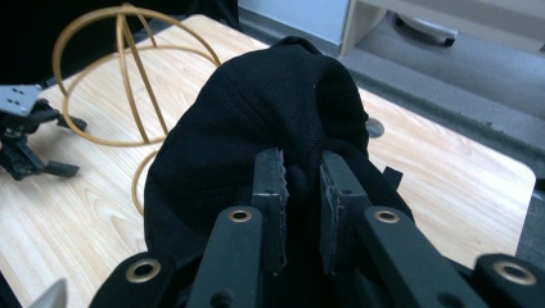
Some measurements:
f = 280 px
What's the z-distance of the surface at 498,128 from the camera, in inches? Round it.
51
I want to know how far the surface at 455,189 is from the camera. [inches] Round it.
16
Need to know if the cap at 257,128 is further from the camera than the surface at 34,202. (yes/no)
no
